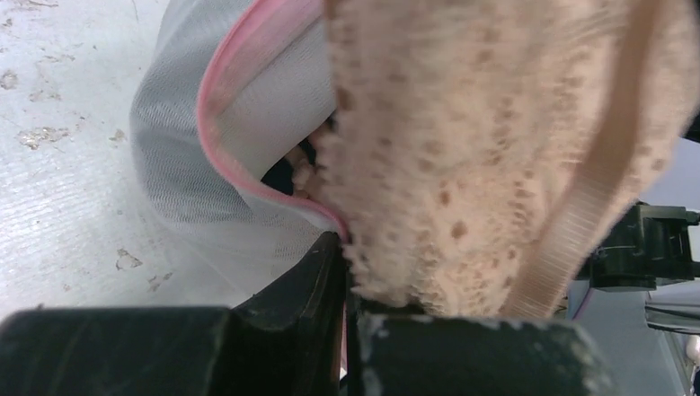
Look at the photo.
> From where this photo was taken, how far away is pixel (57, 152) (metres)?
0.212
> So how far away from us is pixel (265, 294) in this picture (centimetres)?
8.7
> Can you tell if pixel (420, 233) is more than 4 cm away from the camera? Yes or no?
Yes.
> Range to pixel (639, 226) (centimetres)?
35.0
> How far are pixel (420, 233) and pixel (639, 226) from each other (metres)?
0.377
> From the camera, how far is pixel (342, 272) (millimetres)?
119
